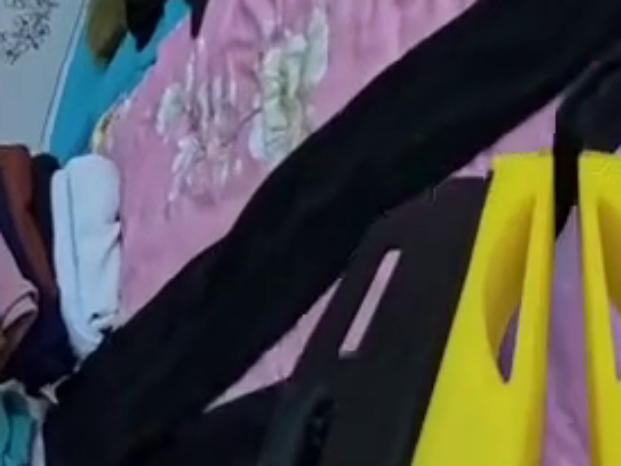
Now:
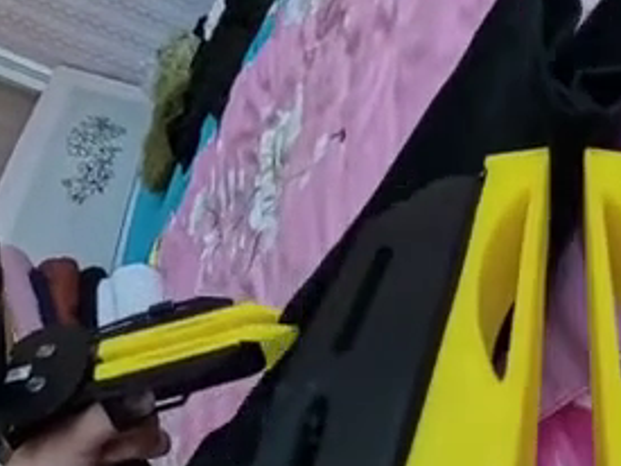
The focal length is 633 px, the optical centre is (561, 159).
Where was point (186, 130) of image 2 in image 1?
[146, 3]
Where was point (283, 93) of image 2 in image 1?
[294, 13]
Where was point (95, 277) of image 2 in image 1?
[48, 166]
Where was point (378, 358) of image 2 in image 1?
on the gripper
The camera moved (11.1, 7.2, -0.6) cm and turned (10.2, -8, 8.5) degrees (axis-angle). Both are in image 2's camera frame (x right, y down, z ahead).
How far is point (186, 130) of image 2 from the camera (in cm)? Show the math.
Same point in image 1: (146, 3)
Lens distortion: too large to triangulate
Depth ≈ 111.0 cm
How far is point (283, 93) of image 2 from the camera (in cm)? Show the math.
Same point in image 1: (294, 13)
Lens distortion: too large to triangulate
Depth ≈ 66.9 cm
